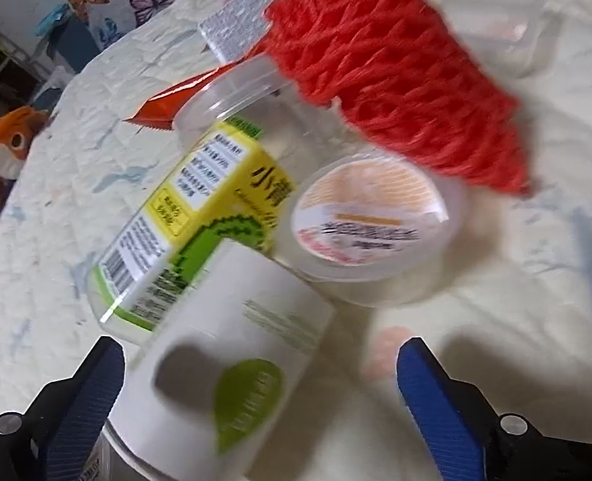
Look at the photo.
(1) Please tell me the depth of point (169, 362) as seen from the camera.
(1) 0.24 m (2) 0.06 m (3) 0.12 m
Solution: 3
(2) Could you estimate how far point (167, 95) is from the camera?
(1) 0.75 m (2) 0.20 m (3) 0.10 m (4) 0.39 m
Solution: 2
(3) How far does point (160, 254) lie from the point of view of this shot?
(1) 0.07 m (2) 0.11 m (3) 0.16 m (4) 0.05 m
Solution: 3
